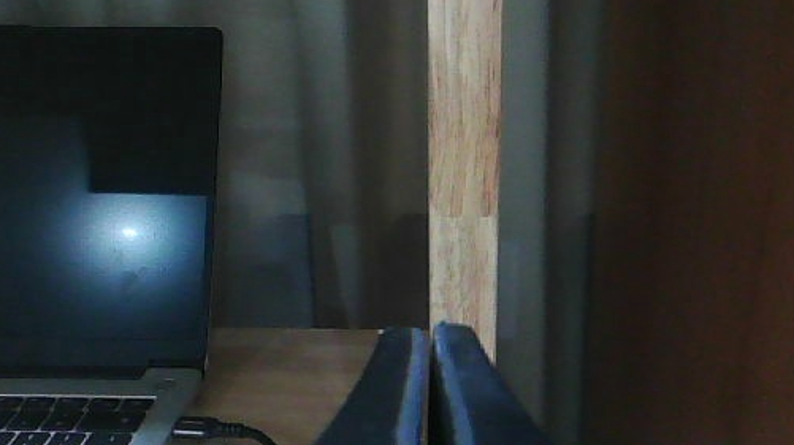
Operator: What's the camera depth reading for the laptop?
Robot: 49.3 centimeters from the camera.
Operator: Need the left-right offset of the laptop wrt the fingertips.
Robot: 21.8 centimeters to the left.
